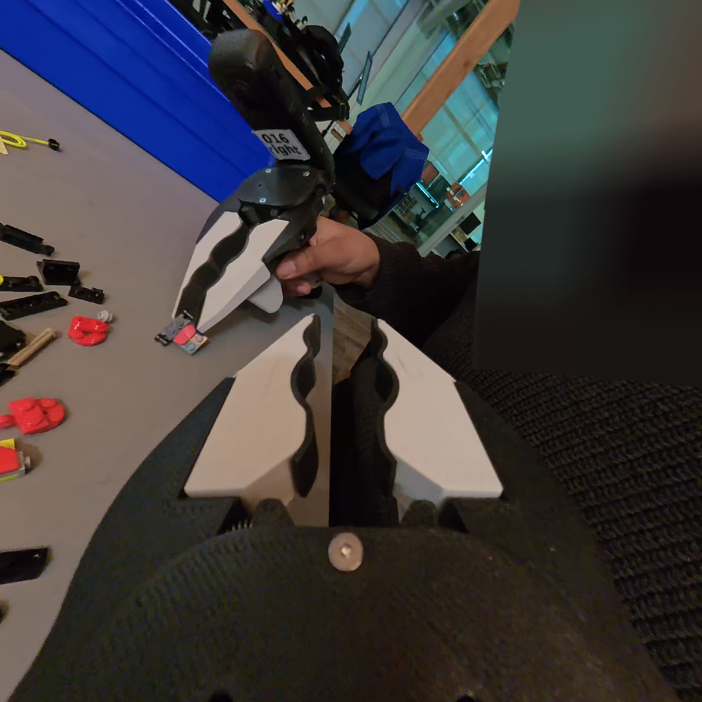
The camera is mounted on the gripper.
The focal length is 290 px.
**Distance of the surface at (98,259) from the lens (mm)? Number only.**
207

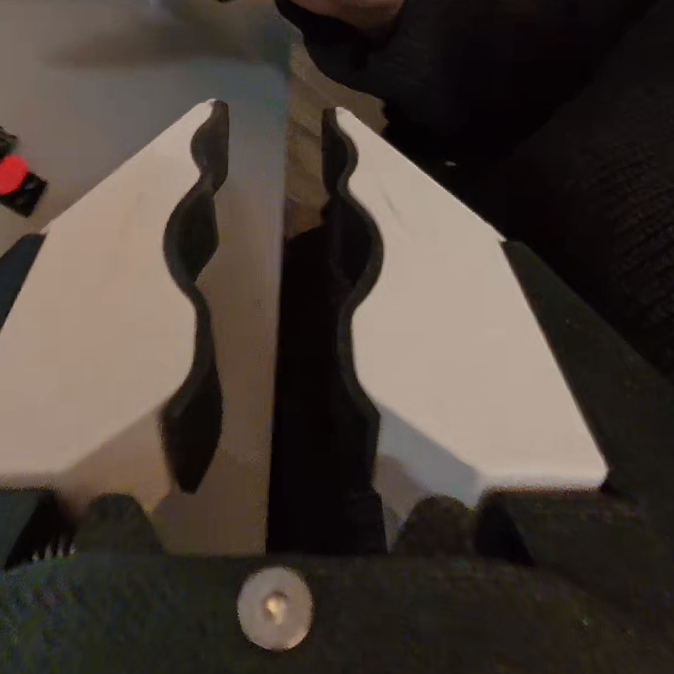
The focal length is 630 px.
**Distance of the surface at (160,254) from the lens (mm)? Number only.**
89

